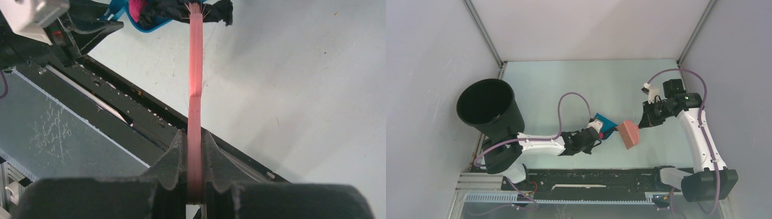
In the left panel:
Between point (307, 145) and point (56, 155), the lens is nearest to point (307, 145).
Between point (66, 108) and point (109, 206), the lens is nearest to point (109, 206).
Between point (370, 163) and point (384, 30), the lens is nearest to point (384, 30).
